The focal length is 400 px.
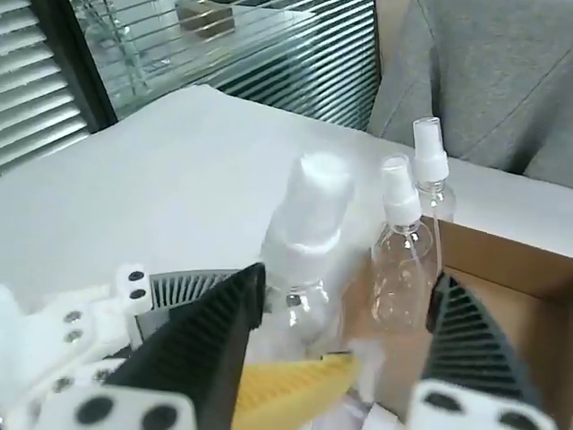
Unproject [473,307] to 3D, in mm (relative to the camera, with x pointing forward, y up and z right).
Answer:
(104, -24, 46)

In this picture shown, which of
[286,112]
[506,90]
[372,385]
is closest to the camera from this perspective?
[372,385]

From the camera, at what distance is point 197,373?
0.290 ft

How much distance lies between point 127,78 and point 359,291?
0.609 m

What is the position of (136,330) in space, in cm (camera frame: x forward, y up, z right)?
(14.1, -4.0, -5.5)

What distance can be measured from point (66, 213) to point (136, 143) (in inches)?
6.72

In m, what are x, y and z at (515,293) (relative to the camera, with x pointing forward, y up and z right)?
(0.358, -0.069, 0.195)

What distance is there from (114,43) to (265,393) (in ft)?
2.367

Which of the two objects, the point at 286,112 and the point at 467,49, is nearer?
the point at 467,49

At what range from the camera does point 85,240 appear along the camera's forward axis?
0.470 meters

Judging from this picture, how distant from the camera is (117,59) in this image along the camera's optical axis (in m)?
0.703

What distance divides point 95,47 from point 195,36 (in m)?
0.209

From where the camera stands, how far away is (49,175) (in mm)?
583

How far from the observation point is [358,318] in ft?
1.149

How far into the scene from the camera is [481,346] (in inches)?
3.50

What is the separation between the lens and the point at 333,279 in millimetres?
394

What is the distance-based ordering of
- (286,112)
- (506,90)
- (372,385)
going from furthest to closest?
(286,112)
(506,90)
(372,385)

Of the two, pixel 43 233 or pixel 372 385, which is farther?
pixel 43 233

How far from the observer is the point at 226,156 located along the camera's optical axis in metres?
0.586

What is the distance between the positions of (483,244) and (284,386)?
275mm

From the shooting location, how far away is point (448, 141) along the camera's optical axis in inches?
21.82

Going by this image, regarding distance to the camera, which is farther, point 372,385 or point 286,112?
point 286,112

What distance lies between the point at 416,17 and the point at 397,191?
1.032 feet
